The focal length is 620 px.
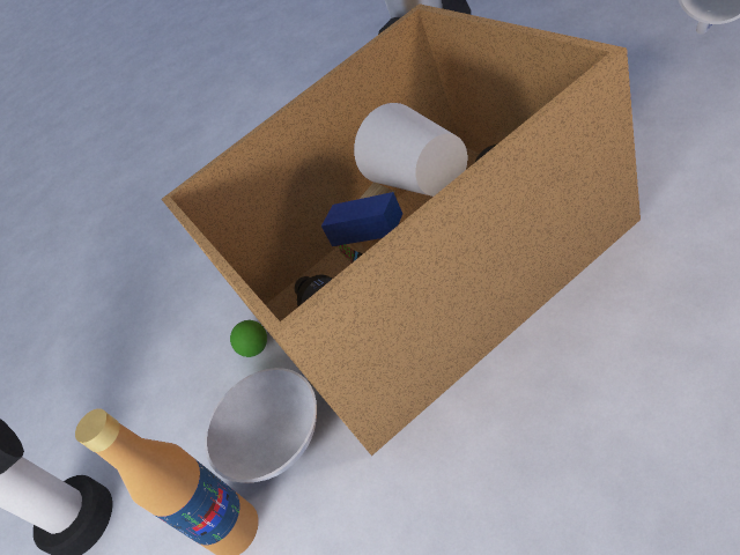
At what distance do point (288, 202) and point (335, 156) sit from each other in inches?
3.39

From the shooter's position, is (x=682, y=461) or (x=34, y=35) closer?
(x=682, y=461)

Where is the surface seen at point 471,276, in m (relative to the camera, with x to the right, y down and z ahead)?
(0.095, -0.001, 0.593)

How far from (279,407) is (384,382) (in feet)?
0.589

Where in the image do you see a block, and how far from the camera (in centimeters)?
[362,219], 61.7 centimeters

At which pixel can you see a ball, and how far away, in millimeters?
(249, 338), 759 millimeters

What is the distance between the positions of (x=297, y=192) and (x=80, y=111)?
1.126 meters

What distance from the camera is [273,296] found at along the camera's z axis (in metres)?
0.845

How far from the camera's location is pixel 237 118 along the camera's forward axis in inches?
48.93

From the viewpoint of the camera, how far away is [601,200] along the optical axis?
2.151ft

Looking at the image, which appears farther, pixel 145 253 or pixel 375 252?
pixel 145 253

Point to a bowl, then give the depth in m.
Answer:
(261,426), 0.710 m

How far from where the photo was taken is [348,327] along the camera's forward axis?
0.531m

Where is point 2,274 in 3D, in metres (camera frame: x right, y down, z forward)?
(-0.735, -0.006, 1.184)

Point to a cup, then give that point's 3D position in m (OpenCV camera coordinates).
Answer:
(408, 150), at (0.038, -0.126, 0.615)

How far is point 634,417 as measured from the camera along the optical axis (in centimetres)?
57.5

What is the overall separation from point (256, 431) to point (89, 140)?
1.066 metres

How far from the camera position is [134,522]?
2.261ft

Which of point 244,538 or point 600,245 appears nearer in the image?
point 244,538

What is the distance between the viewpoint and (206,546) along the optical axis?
597 millimetres

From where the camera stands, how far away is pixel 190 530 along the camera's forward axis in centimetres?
56.5
